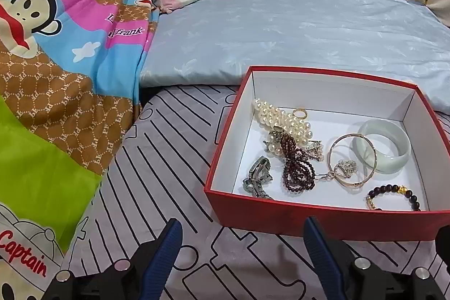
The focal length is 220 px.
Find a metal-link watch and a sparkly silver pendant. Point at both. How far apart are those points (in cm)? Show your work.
Metal-link watch: at (258, 176), depth ≈ 22.3 cm
Sparkly silver pendant: at (346, 167), depth ≈ 22.7 cm
Difference across the image ≈ 9.9 cm
Depth difference = 22.7 − 22.3 = 0.4 cm
Distance = √(difference across the image² + depth difference²) = √(9.9² + 0.4²) = 9.9 cm
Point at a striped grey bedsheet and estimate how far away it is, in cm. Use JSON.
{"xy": [176, 158], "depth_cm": 26.3}
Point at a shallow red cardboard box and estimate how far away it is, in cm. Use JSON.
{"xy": [335, 221], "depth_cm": 14.8}
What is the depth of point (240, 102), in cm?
23.0
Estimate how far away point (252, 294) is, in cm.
16.2
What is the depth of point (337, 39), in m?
0.364
